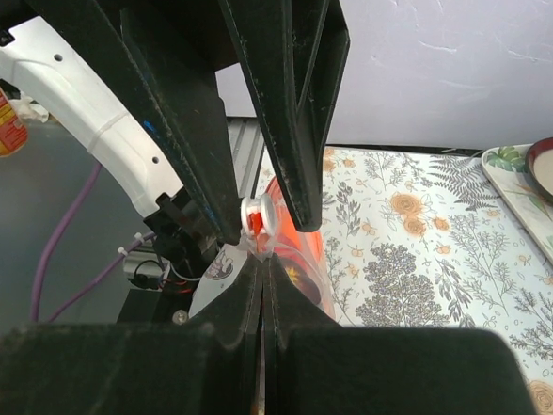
further back: the white slider at (256,220) or pixel (88,276)	Pixel (88,276).
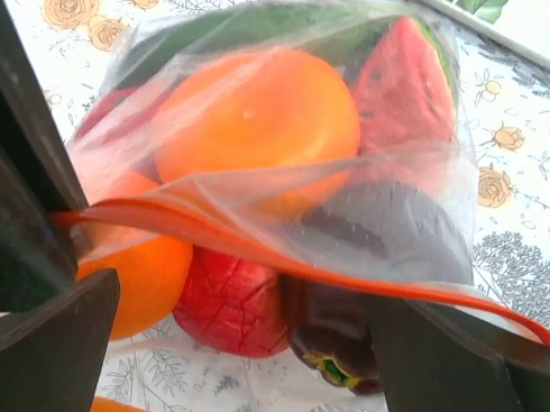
further back: the red fruit at (234,301) or pixel (540,234)	Pixel (540,234).
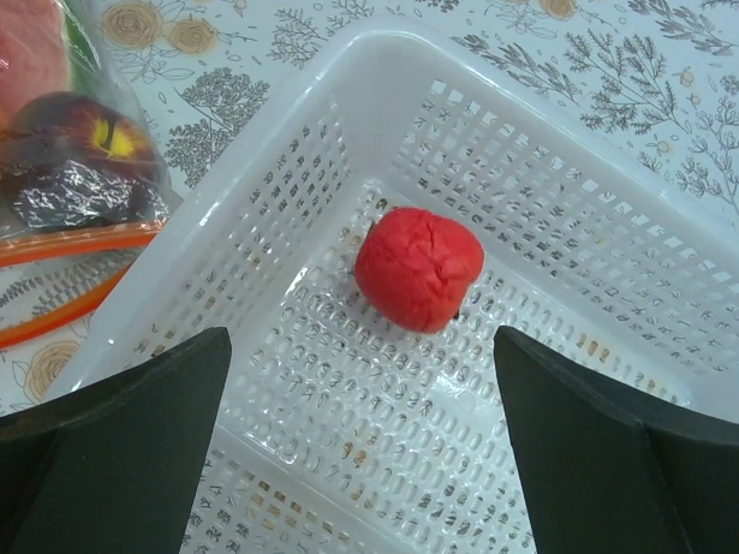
further back: pixel (524,492) or the basket at (254,231)	The basket at (254,231).
